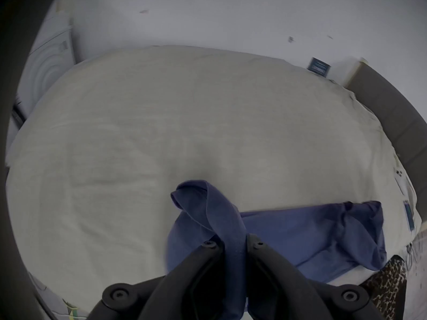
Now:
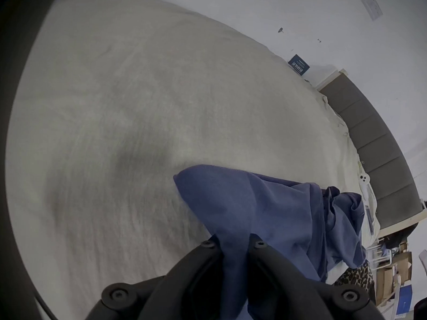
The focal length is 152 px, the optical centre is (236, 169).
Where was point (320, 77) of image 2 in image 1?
[343, 72]
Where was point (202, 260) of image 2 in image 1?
on the gripper
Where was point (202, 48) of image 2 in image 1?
[223, 101]
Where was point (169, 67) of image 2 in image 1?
[203, 136]
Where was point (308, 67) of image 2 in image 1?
[329, 66]
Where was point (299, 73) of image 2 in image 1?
[322, 76]
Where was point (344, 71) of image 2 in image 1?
[363, 60]
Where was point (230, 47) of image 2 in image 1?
[247, 86]
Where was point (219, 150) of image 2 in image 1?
[248, 194]
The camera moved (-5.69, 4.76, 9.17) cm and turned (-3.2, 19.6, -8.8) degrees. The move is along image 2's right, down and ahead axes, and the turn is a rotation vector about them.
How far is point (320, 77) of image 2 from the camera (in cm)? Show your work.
In image 1: (343, 72)
Lens distortion: too large to triangulate
Depth by eye ≈ 101.9 cm
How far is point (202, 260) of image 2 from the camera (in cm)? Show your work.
In image 1: it moves with the camera, so can't triangulate
Depth by eye ≈ 7.2 cm
